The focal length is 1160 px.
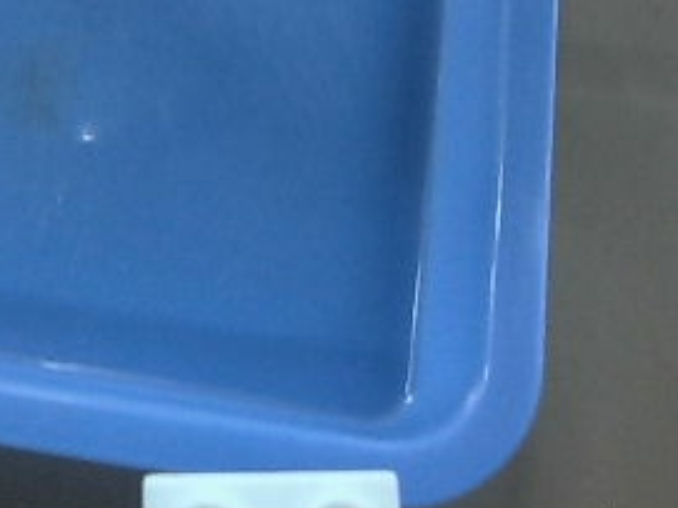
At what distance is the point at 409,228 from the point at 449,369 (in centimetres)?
4.5

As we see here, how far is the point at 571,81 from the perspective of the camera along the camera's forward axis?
340 millimetres

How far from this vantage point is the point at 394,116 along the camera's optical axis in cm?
32.7

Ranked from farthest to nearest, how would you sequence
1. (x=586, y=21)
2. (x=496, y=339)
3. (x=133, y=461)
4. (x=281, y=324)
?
1. (x=586, y=21)
2. (x=281, y=324)
3. (x=496, y=339)
4. (x=133, y=461)

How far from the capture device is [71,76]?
31.7cm

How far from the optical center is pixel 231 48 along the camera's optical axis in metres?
0.327

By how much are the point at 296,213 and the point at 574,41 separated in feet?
0.324

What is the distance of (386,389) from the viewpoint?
0.300 meters

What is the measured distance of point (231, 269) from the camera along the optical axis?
1.002 feet

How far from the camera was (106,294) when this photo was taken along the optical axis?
0.298m

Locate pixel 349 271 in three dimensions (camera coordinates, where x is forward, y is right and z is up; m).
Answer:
(0.310, 0.002, -0.005)

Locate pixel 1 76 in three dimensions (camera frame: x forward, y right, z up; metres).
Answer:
(0.314, -0.094, 0.049)

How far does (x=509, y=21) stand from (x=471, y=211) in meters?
0.051

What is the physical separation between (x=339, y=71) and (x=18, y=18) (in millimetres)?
93

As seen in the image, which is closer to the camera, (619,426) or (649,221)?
(619,426)

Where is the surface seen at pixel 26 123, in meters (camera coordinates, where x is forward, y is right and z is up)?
(0.310, -0.085, 0.036)

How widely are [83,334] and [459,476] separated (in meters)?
0.099

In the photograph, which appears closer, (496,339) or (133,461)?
(133,461)

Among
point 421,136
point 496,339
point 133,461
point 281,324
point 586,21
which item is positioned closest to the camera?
point 133,461

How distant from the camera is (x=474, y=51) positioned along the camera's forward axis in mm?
319

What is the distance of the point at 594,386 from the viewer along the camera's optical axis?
1.015ft

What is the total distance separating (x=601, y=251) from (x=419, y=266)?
0.050 meters

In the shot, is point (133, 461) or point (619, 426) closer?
point (133, 461)
